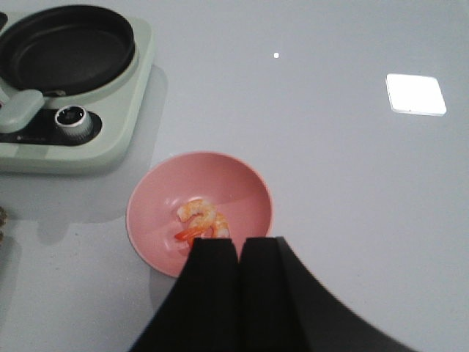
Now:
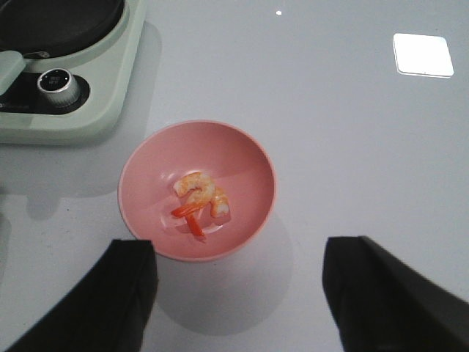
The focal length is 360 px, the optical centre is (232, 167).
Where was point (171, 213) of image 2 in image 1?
[175, 236]
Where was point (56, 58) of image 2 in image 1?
[71, 96]
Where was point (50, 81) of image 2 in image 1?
[67, 116]
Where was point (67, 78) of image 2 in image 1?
[81, 113]
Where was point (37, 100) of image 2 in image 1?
[52, 133]
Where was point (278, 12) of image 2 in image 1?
[276, 55]
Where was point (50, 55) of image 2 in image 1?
[66, 93]
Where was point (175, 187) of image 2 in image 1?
[178, 213]
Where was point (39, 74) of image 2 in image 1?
[56, 110]
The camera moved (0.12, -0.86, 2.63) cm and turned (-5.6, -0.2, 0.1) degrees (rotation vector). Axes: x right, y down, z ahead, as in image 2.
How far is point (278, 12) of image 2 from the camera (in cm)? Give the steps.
In image 1: (276, 55)
Lens distortion: small
Without the rotation = (276, 55) rotated by (5.6, 0.2, -0.1) degrees = (279, 15)
Shift in y = 15 - 12 = 3 px, too small to triangulate
Depth by eye: about 51.5 cm
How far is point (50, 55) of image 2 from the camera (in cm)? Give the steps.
In image 1: (66, 93)
Lens distortion: small
Without the rotation = (66, 93) rotated by (5.6, 0.2, -0.1) degrees = (63, 56)
Shift in x = 63 - 50 = 13 px
Pixels from centre = 63 - 232 = -169 px
Depth = (focal length * move right - pixels from centre * move ahead) / shift = (360 * 0.12 - (-169) * 2.63) / 13 = (43.2 - (-444.47)) / 13 = 487.67 / 13 = 37.5 cm
